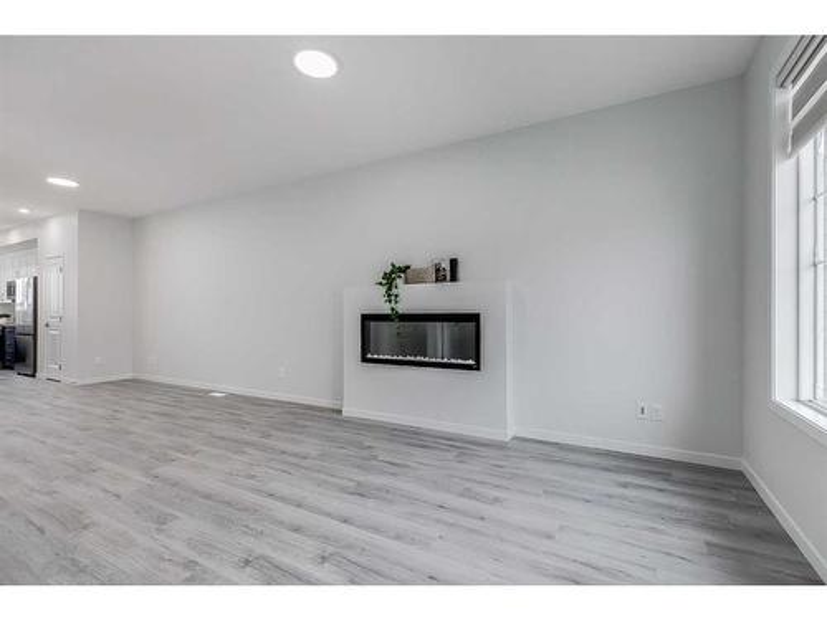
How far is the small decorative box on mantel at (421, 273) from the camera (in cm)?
354.5
